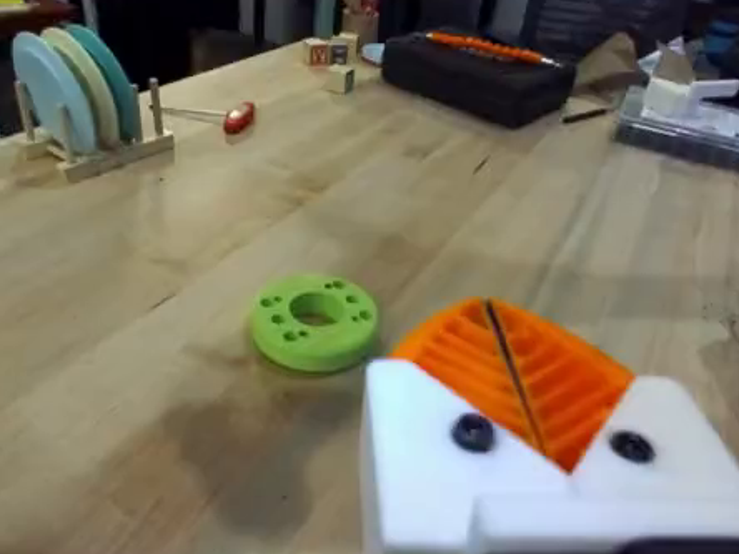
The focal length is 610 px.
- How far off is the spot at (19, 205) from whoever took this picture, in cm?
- 51.8 centimeters
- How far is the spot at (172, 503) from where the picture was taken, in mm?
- 307 millimeters
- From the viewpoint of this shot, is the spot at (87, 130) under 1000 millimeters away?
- yep
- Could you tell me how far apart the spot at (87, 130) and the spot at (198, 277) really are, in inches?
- 7.9 inches
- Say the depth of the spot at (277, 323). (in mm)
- 410 millimeters
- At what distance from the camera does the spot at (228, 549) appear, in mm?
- 292 millimeters
